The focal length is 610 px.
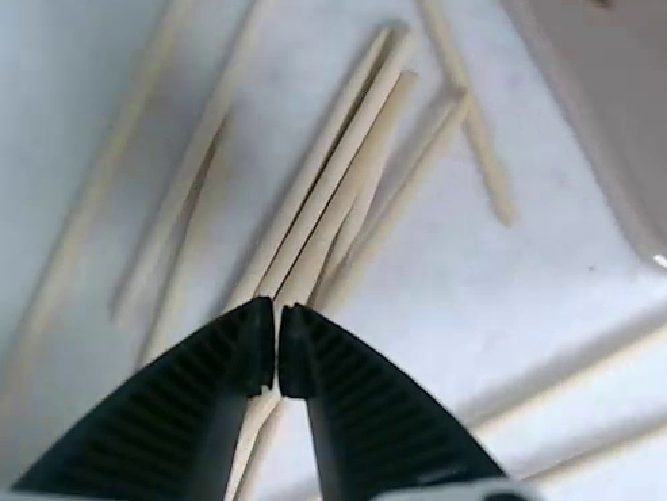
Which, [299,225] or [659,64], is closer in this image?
[659,64]

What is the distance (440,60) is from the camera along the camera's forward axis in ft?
0.601

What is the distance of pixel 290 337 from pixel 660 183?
105mm

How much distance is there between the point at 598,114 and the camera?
0.559ft

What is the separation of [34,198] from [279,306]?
7.7cm

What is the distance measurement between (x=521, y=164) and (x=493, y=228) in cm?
2.1

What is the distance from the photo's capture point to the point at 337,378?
111 millimetres

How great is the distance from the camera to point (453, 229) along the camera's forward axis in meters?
0.183

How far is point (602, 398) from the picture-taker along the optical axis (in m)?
0.187

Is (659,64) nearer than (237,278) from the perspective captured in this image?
Yes

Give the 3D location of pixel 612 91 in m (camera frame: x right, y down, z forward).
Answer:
(0.071, -0.041, 0.159)

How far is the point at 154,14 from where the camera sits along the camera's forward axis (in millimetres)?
177

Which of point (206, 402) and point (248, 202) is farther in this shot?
point (248, 202)

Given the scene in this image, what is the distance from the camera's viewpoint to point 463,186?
18.3 centimetres

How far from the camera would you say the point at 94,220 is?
17.4cm

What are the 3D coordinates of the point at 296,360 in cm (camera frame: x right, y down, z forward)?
(-0.8, 2.3, 12.7)

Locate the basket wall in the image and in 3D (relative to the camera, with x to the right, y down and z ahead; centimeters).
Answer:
(627, 69), at (7.0, -4.3, 14.9)
